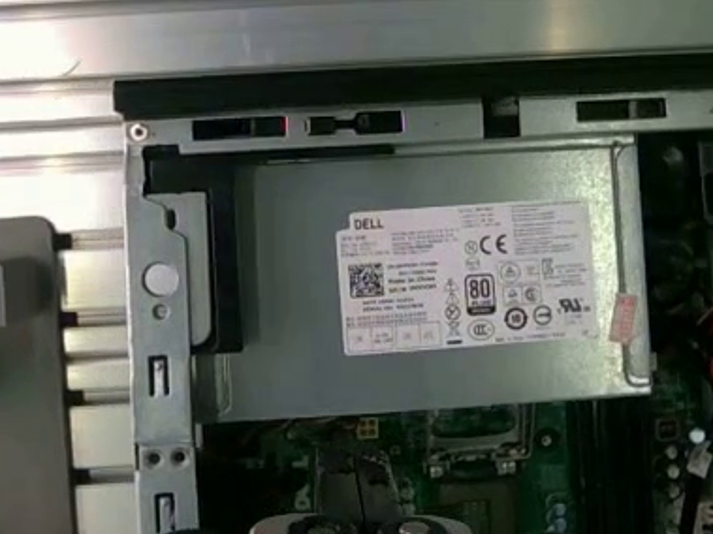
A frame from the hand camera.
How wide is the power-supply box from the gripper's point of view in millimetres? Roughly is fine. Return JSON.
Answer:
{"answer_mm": 78}
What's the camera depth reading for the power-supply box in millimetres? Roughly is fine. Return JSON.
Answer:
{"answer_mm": 223}
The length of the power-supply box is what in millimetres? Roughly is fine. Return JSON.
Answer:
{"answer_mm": 121}
